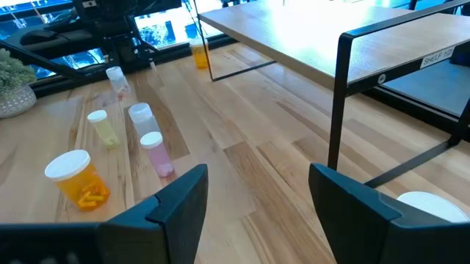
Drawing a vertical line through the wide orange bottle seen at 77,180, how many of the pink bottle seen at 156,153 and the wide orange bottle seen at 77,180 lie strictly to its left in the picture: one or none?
none

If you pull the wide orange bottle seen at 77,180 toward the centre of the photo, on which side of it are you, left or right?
right

